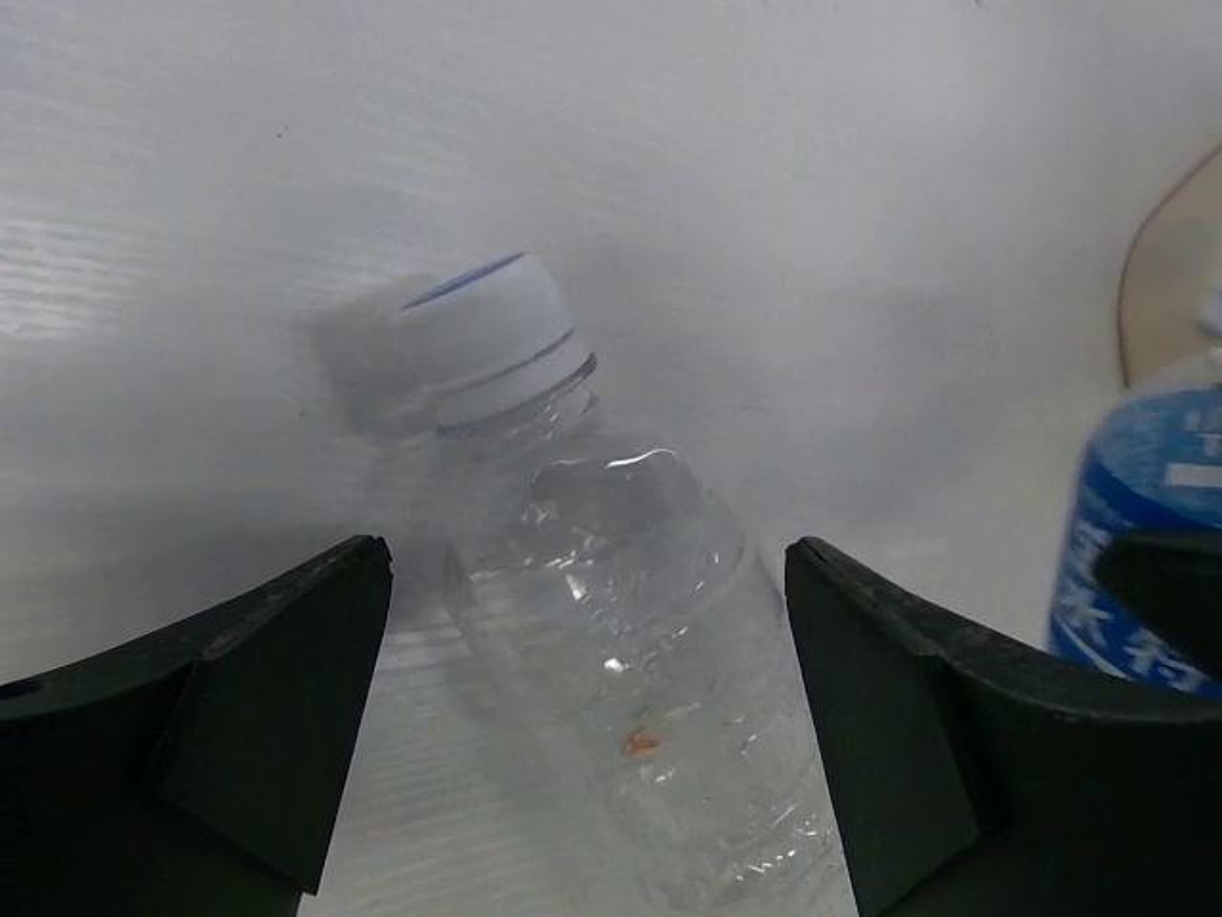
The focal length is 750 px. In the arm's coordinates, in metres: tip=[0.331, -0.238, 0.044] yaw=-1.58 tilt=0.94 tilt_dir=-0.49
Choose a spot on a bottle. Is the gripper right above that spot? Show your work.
Bottle: at (613, 597)
Going straight down, the gripper lands at: (522, 529)
Error right in the picture ≈ 0.025 m
Error up in the picture ≈ -0.020 m
Picture right, in the arm's axes = (cos(yaw), sin(yaw)) = (cos(-1.58), sin(-1.58)) = (-0.009, -1.000)
Picture up, in the arm's axes = (-sin(yaw), cos(yaw)) = (1.000, -0.009)
Move = error right × picture right + error up × picture up = 0.025 × (-0.009, -1.000) + (-0.020) × (1.000, -0.009) = (-0.020, -0.025) m
Goal = tip + move = (0.331, -0.238) + (-0.020, -0.025) = (0.311, -0.263) m
Distance to move = √((-0.020)² + (-0.025)²) = 0.032 m
Lined up (within 0.02 m)? 0.032 ≥ 0.02, so no
